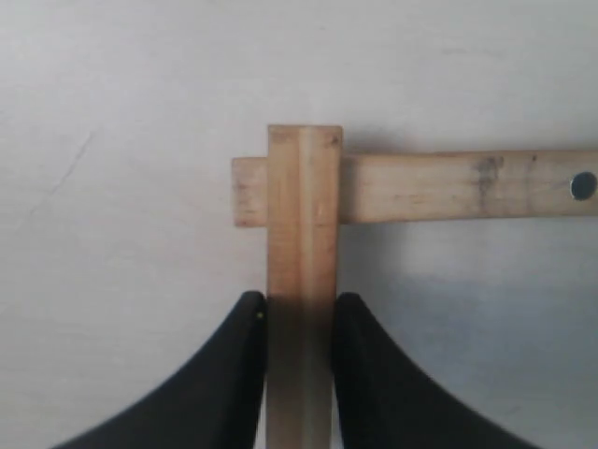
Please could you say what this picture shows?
It shows a close view of two crossed wooden strips on a light surface, with dark gripper fingers on either side of one of them.
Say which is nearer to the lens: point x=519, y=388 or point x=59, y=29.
point x=59, y=29
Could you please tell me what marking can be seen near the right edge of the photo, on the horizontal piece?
A dark round spot
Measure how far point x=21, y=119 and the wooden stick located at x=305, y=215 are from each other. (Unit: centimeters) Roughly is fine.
9
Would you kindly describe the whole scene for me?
Two wooden strips lie on a pale, plain surface, with the vertical one crossing over the horizontal one near its left end. Two dark gripper fingers reach in from the bottom of the view, one on either side of the vertical strip.
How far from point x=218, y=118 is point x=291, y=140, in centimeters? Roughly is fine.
4
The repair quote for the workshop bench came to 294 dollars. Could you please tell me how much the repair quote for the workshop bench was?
294 dollars
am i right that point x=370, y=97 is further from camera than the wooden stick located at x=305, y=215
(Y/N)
Y
